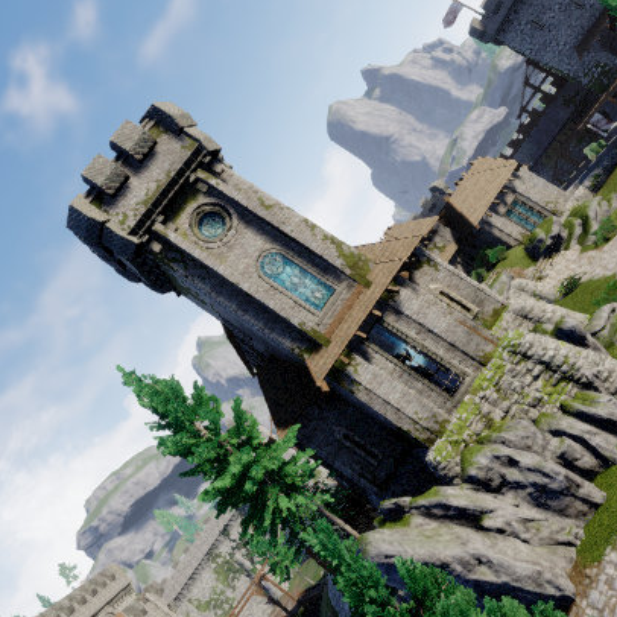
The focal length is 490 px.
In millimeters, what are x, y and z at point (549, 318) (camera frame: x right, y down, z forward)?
(11899, 602, 25110)

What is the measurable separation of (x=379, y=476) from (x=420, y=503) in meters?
4.59

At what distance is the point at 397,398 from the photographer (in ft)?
70.7

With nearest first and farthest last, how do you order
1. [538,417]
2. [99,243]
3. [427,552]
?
1. [427,552]
2. [538,417]
3. [99,243]

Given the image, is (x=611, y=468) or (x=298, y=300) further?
(x=298, y=300)

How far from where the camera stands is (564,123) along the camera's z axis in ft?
211

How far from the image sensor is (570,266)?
35.5 metres

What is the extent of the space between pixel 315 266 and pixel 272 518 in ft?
37.5

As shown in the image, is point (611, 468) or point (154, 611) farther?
point (154, 611)

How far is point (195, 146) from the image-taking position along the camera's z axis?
24047 millimetres

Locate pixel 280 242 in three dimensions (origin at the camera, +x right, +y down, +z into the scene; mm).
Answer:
(-1424, -3072, 23517)

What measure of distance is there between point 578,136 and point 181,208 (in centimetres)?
5568

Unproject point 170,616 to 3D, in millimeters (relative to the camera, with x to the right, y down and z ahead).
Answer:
(-15825, 35298, 51982)

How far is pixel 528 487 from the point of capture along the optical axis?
18353mm

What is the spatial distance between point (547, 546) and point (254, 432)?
12171 millimetres

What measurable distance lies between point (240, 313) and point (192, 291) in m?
3.52

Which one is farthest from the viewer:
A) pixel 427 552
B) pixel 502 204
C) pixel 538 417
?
pixel 502 204

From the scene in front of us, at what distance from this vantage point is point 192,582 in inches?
2919

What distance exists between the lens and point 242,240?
23468mm

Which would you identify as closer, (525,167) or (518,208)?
(518,208)

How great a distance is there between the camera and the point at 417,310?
22641 mm

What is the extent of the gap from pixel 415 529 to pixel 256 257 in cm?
1371

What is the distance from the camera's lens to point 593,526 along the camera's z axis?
17.3m
